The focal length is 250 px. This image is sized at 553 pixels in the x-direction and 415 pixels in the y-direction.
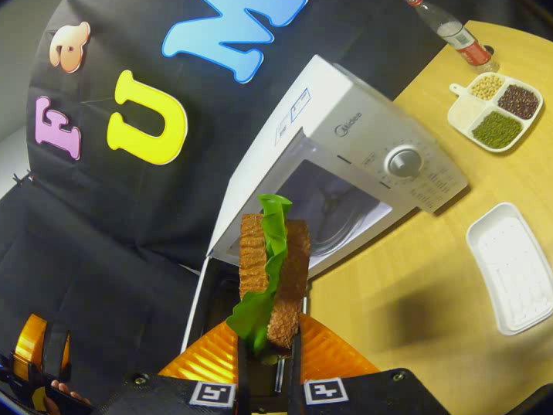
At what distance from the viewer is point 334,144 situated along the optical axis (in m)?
0.244

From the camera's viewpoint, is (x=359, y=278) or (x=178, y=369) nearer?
(x=178, y=369)

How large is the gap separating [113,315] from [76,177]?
2.685 ft

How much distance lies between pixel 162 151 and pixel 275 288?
28.82 inches

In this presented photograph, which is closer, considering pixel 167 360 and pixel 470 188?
pixel 470 188

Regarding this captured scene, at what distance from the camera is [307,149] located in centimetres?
28.3

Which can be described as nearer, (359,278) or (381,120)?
(381,120)

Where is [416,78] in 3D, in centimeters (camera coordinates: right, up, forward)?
(35.7, 36.9, 46.9)

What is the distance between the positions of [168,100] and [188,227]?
556 mm

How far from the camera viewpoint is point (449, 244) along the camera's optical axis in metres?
0.280

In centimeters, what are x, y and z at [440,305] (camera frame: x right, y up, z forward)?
(21.7, -14.3, 24.7)

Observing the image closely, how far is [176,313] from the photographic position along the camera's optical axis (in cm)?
97.8

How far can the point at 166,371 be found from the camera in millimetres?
68

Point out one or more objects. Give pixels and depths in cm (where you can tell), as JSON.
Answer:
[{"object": "plastic bottle", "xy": [452, 28]}, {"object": "empty white tray", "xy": [512, 268]}, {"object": "white microwave", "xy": [356, 133], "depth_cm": 23.2}, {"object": "wooden table", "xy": [425, 299], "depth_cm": 27.4}]

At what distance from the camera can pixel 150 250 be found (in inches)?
40.06

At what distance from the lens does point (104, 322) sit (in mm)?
962

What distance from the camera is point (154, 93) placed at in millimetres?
569

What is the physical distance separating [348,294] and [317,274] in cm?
13.6
